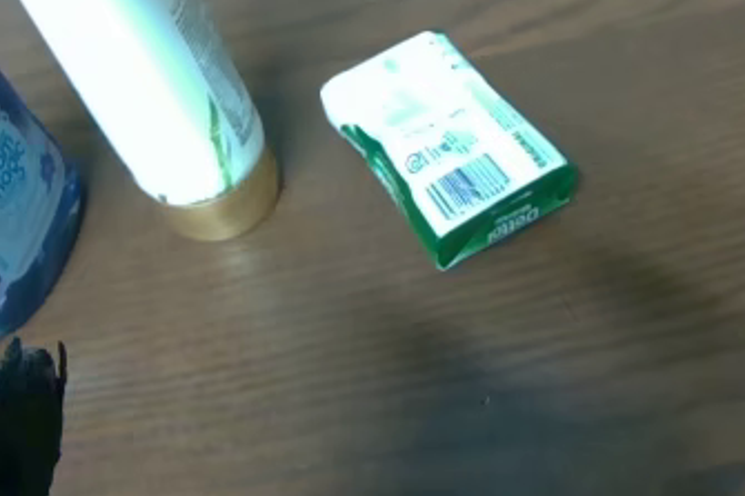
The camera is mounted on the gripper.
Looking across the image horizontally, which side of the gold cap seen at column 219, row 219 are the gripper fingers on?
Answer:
right
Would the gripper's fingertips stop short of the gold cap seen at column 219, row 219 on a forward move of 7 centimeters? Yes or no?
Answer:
Yes
